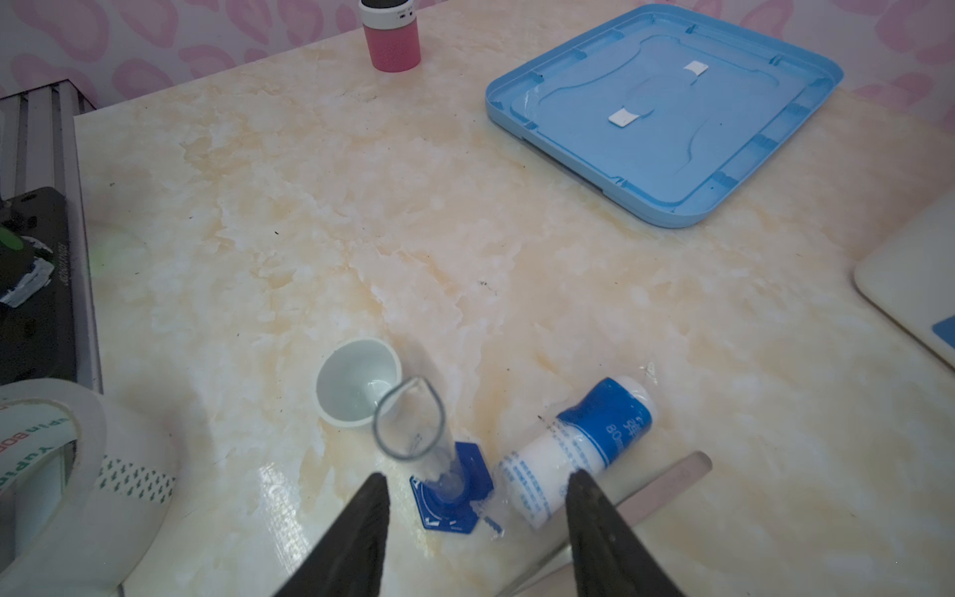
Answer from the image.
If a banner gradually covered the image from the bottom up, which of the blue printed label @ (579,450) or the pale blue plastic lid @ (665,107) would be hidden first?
the blue printed label
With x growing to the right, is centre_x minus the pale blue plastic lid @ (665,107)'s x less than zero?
yes
